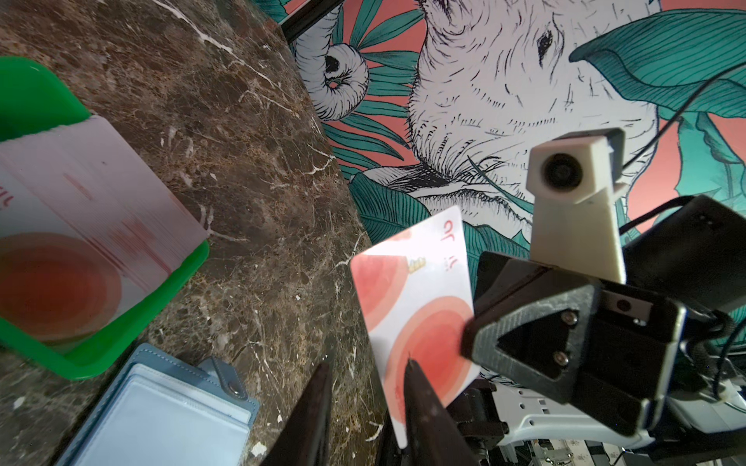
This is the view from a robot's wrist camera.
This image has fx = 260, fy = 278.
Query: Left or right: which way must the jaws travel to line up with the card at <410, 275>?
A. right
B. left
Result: A. right
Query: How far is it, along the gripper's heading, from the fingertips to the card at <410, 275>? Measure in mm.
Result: 12 mm
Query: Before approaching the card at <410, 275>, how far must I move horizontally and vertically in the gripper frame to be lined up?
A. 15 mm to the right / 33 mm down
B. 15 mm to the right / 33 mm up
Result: B. 15 mm to the right / 33 mm up
